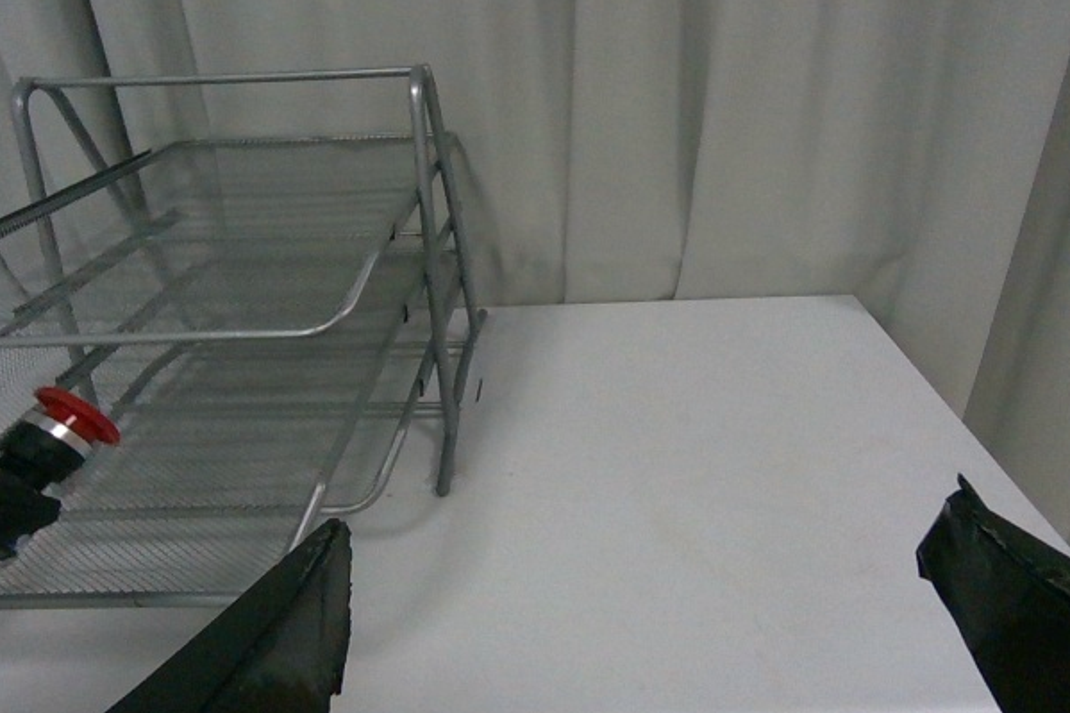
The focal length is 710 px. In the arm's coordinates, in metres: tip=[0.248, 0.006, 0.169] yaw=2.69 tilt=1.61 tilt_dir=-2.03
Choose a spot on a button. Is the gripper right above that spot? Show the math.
Button: at (70, 420)
Where the gripper would land: below the picture
Offset right in the picture ≈ -0.251 m
Offset up in the picture ≈ 0.216 m
Picture right, in the arm's axes = (cos(yaw), sin(yaw)) = (cos(2.69), sin(2.69)) = (-0.900, 0.436)
Picture up, in the arm's axes = (-sin(yaw), cos(yaw)) = (-0.436, -0.900)
Move = offset right × picture right + offset up × picture up = -0.251 × (-0.900, 0.436) + 0.216 × (-0.436, -0.900) = (0.132, -0.304) m
Goal = tip + move = (0.248, 0.006) + (0.132, -0.304) = (0.380, -0.298) m
Length of the move = √(0.132² + (-0.304)²) = 0.331 m
Lined up (within 0.02 m)? 0.331 ≥ 0.02, so no
